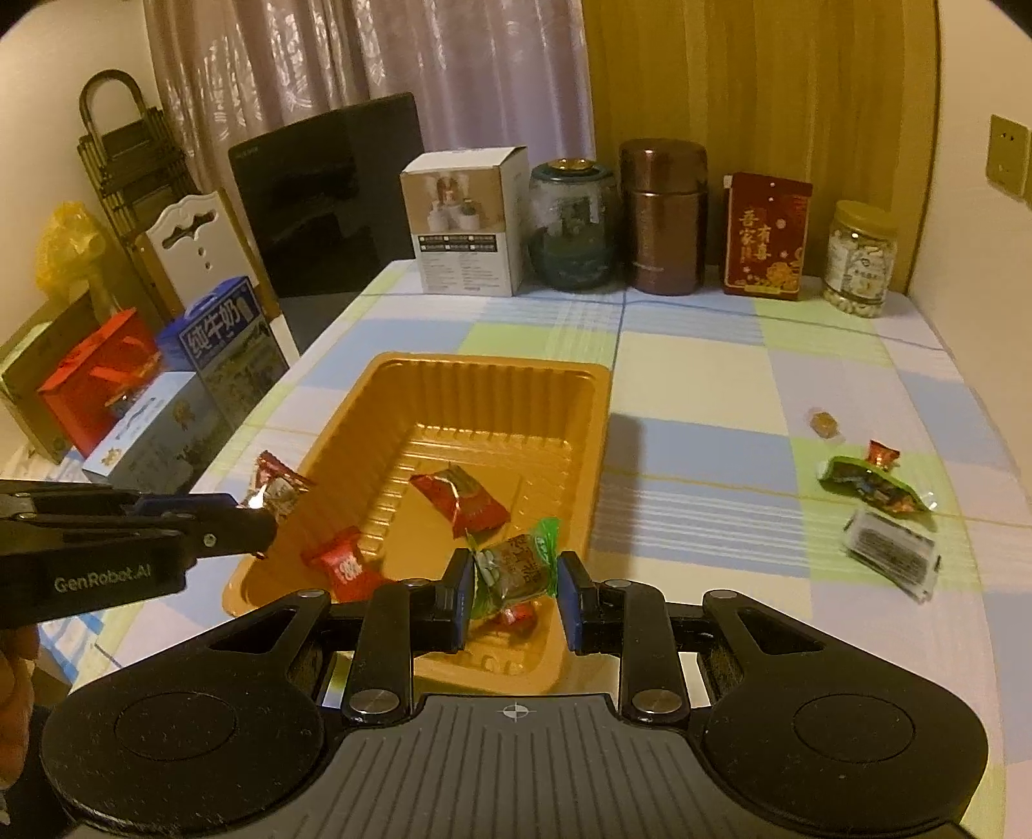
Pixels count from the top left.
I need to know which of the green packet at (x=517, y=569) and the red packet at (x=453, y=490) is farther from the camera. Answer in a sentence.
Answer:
Ranking the green packet at (x=517, y=569) and the red packet at (x=453, y=490) by depth, the farther comes out as the red packet.
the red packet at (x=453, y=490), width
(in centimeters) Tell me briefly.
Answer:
The red packet at (x=453, y=490) is approximately 3.6cm in width.
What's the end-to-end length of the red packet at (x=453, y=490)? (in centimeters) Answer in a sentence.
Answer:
Judging from the image, the red packet at (x=453, y=490) is about 5.6cm long.
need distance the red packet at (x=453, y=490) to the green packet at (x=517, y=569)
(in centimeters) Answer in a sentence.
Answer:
The red packet at (x=453, y=490) and the green packet at (x=517, y=569) sit about 21.1cm from each other.
